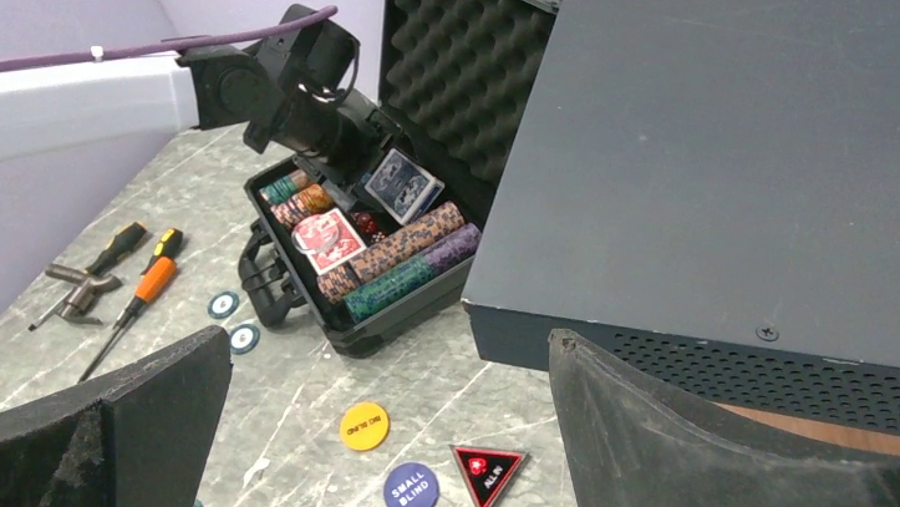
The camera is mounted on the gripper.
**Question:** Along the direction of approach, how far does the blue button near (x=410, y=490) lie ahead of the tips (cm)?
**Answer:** 7.5 centimeters

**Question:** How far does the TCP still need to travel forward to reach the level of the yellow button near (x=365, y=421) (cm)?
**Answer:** 14.3 centimeters

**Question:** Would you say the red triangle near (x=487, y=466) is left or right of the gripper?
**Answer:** right

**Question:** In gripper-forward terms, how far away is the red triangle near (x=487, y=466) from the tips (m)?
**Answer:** 0.089 meters

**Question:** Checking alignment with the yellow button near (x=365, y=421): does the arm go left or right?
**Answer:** left

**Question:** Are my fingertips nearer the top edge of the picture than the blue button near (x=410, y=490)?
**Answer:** yes

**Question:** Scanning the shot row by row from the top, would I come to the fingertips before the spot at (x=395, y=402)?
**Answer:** yes

